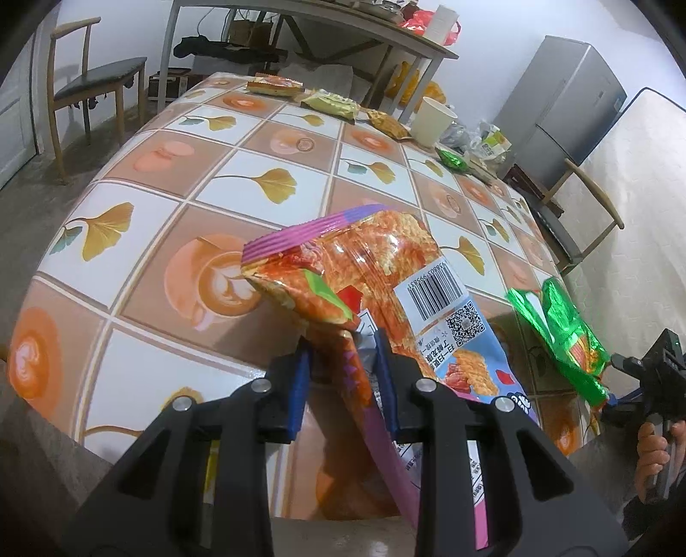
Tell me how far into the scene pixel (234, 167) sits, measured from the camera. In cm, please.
19.8
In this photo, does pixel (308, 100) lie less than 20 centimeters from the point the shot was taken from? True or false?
False.
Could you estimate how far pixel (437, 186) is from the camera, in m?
0.328
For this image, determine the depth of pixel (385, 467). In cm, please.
8.3
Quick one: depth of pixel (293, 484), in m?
0.084
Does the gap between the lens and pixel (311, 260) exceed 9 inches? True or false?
False.
